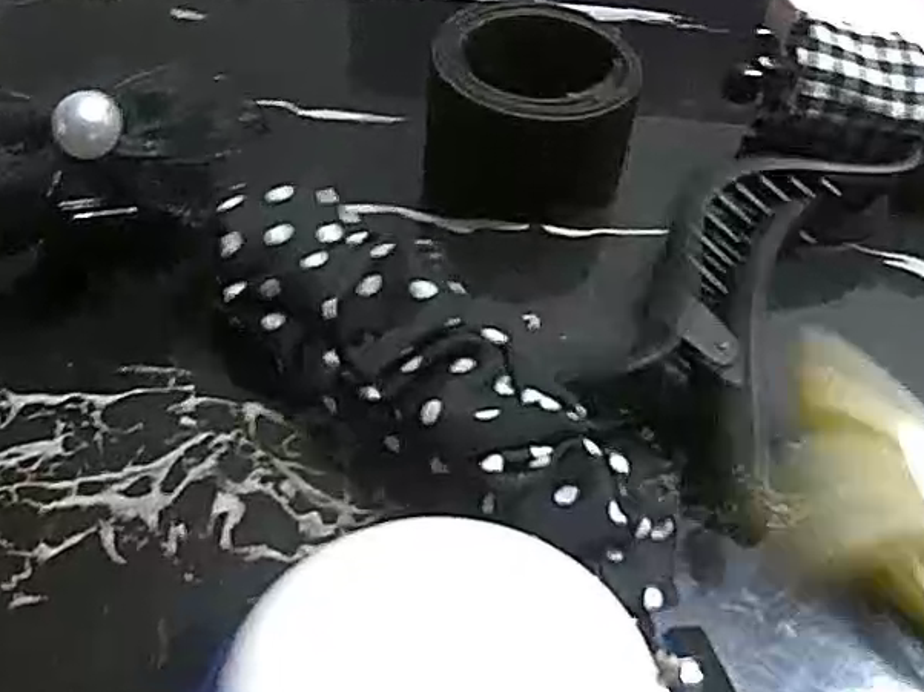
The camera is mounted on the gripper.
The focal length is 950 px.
### 40 millimeters: is the polka-dot scrunchie located at (347, 306) wider than that? (yes/no)
No.

### How long is the polka-dot scrunchie located at (347, 306)? A rough figure will do. Reply in plain English.
The length of the polka-dot scrunchie located at (347, 306) is about 86 millimeters.

